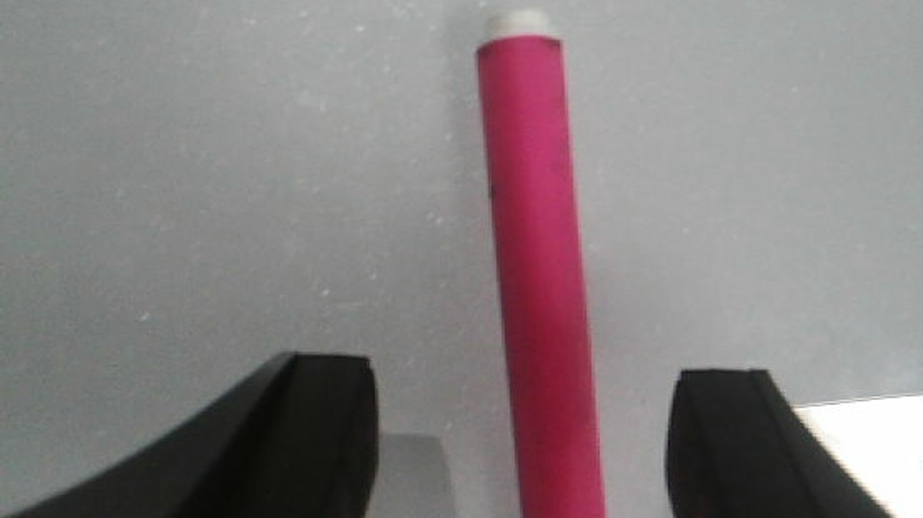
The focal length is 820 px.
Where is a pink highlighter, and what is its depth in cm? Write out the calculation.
Pixel: (520, 59)
Edges: (505, 344), (588, 336)
Apparent span = sqrt((588 - 505)^2 + (344 - 336)^2) = 83 px
Actual span: about 1.5 cm
Depth = focal length * actual span / apparent span = 820 * 1.5 / 83 = 14.8 cm
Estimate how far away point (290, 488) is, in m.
0.085
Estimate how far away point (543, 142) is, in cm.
13.9
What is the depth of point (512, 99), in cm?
13.8
